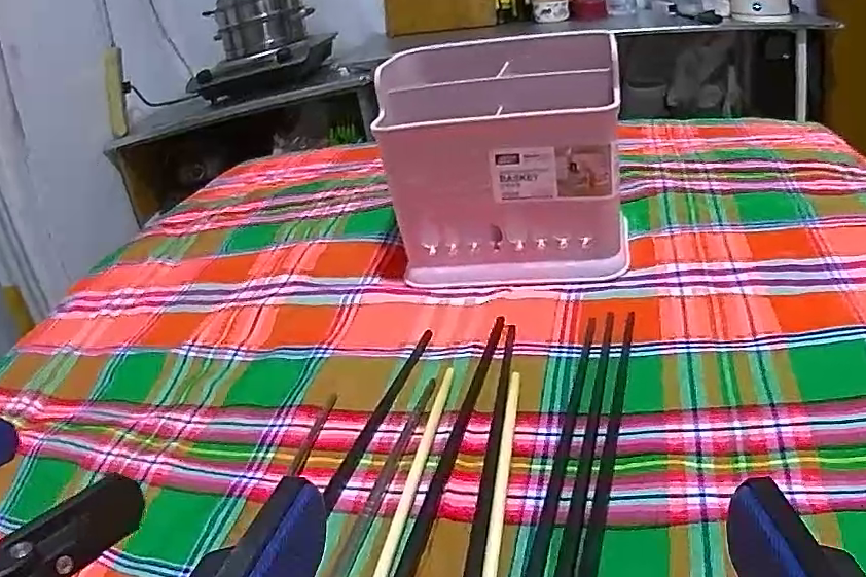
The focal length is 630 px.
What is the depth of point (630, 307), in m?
0.36
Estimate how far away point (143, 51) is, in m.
1.44
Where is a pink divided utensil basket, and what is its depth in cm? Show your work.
Pixel: (494, 136)
Opposite edges: (385, 168), (617, 154)
Span in pixels = sqrt((617 - 385)^2 + (168 - 154)^2) = 232 px
Actual span ≈ 13.9 cm
Depth = focal length * actual span / span in pixels = 630 * 13.9 / 232 = 37.7 cm
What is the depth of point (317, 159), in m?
0.72
